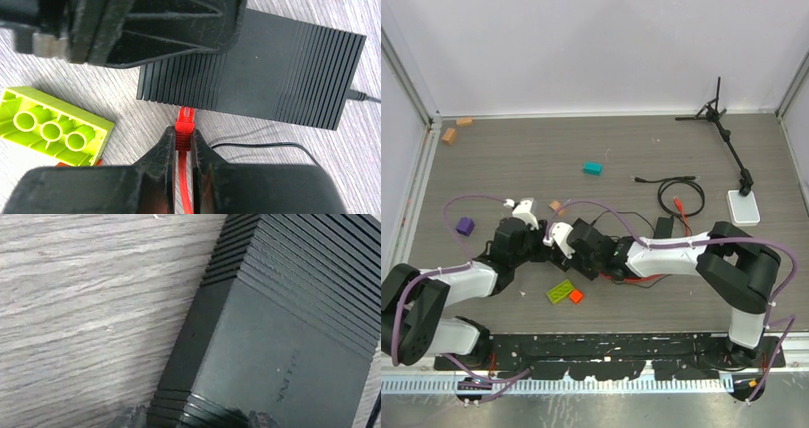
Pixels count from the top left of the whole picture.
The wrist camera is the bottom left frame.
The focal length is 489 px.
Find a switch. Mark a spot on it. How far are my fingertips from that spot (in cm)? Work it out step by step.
Where the fingertips would meet: pixel (196, 422), depth ≈ 14.9 cm
Switch: pixel (280, 338), depth ≈ 15.6 cm
Forward = object depth − fingertip depth = 15.6 − 14.9 = 0.7 cm
Right of the fingertips ≈ 2.6 cm
Down from the fingertips ≈ -2.6 cm
Straight-line distance = √(forward² + right² + down²) = √(0.7² + 2.6² + (-2.6)²) = 3.7 cm
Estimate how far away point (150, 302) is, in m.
0.16
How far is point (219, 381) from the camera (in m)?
0.15
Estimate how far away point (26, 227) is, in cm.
14.6
